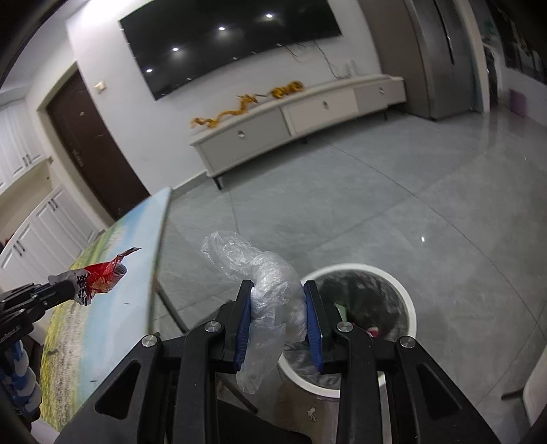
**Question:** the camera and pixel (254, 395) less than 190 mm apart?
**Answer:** no

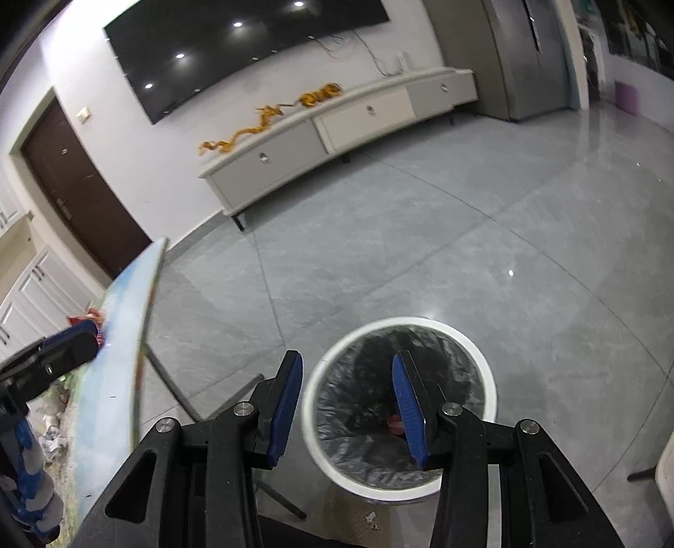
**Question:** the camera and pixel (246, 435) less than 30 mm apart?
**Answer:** no

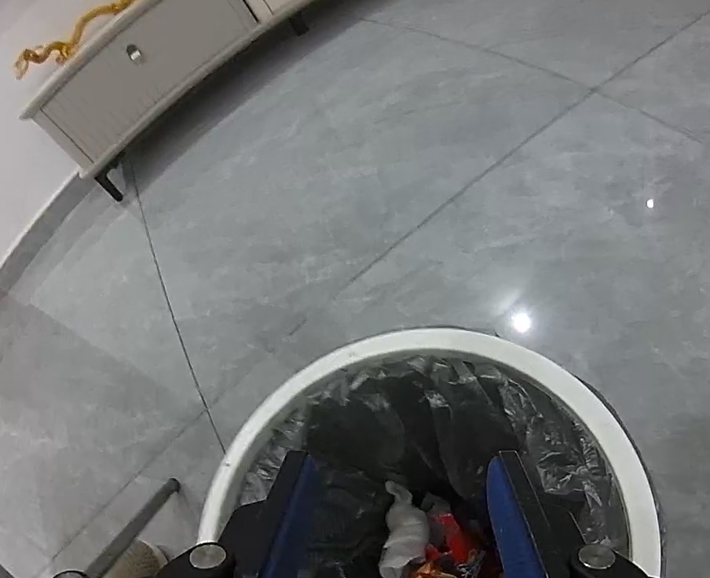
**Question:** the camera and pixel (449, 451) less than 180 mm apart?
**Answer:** no

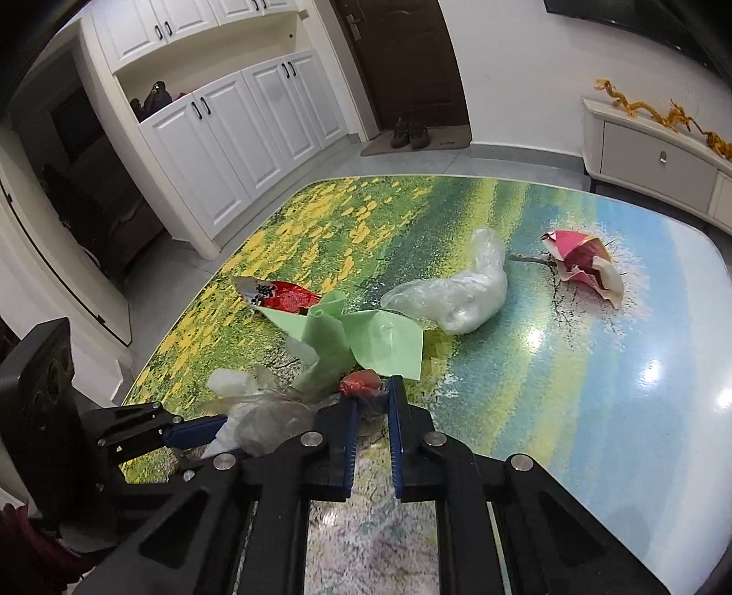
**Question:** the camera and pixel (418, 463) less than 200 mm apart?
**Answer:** yes

